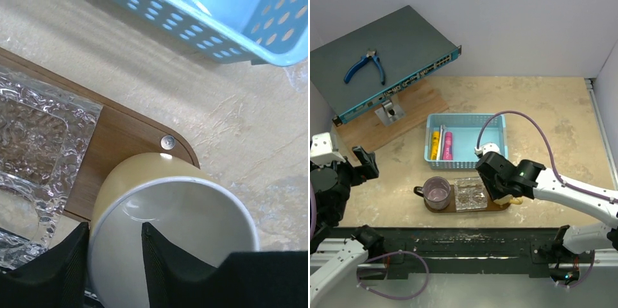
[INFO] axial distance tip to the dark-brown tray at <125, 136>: 8.8 cm
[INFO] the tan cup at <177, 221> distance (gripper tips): 6.7 cm
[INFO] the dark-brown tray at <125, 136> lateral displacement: right 0.7 cm
